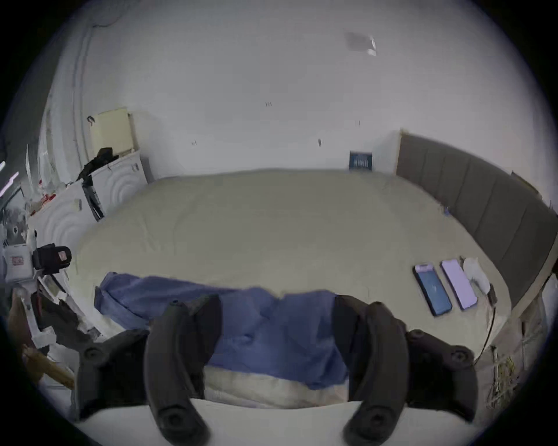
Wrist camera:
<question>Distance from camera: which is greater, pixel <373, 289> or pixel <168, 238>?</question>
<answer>Pixel <168, 238>.</answer>
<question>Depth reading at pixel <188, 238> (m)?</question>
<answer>0.479 m.</answer>
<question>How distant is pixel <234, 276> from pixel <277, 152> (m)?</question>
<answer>0.973 m.</answer>
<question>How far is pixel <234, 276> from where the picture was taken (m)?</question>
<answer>0.355 m.</answer>
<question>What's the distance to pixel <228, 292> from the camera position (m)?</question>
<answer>0.319 m.</answer>
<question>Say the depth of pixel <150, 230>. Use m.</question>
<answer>0.528 m.</answer>
